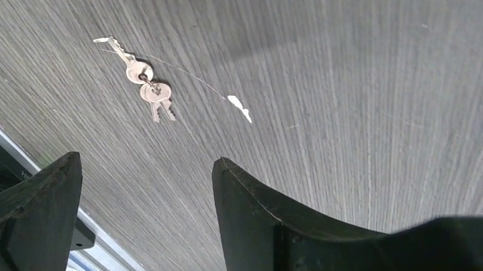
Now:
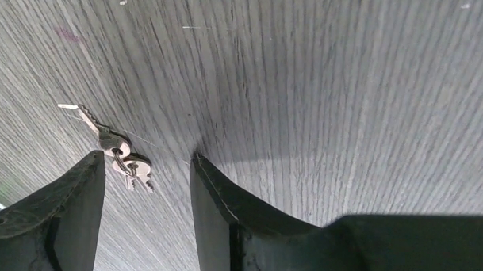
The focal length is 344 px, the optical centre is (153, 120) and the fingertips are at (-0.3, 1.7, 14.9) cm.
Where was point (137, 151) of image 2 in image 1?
[158, 75]
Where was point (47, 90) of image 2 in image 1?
[85, 27]
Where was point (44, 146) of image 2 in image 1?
[83, 88]
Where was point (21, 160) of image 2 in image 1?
[64, 110]
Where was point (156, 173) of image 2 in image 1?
[176, 98]
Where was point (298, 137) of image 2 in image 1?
[280, 30]
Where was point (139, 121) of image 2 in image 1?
[157, 42]
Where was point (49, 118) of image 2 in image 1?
[86, 56]
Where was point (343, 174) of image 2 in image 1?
[323, 62]
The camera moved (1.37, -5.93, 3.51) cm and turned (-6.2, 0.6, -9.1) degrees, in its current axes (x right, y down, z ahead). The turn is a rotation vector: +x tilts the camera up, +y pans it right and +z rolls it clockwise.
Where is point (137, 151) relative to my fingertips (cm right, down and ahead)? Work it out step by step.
Match in image 1: (158, 75)
Lens distortion: small
Corrected for the turn = (158, 75) rotated by (6.2, -0.6, 9.1) degrees = (165, 38)
Parallax in y = 38 − 151 = -113 px
Pixels from centre = 38 − 120 = -82 px
Depth = (focal length × move down − pixels from centre × move ahead) / parallax = (344 × (-5.93) − (-82) × 3.51) / (-113) = (-2039.92 − (-287.82)) / (-113) = -1752.1 / (-113) = 15.5 cm
Right of the camera = (x − centre x) × depth / focal length = (137 − 153) × 15.5 / 344 = -0.7 cm
Down from the camera = (y − centre y) × depth / focal length = (151 − 120) × 15.5 / 344 = 1.4 cm
From the fingertips = (right, down, depth) − fingertips = (-0.7, 1.4, 15.5) − (-0.3, 1.7, 14.9) = (-0.4, -0.3, 0.6) cm
Would closing now pinch that exact spot? maybe
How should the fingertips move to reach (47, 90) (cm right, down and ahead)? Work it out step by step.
Match in image 1: (85, 27)
Lens distortion: small
Corrected for the turn = (85, 27) rotated by (6.2, -0.6, 9.1) degrees = (98, -25)
Parallax in y = -25 − 90 = -115 px
Pixels from centre = -25 − 120 = -145 px
Depth = (focal length × move down − pixels from centre × move ahead) / parallax = (344 × (-5.93) − (-145) × 3.51) / (-115) = (-2039.92 − (-508.95)) / (-115) = -1530.97 / (-115) = 13.3 cm
Right of the camera = (x − centre x) × depth / focal length = (47 − 153) × 13.3 / 344 = -4.1 cm
Down from the camera = (y − centre y) × depth / focal length = (90 − 120) × 13.3 / 344 = -1.2 cm
From the fingertips = (right, down, depth) − fingertips = (-4.1, -1.2, 13.3) − (-0.3, 1.7, 14.9) = (-3.8, -2.9, -1.6) cm
Would closing now pinch that exact spot? no
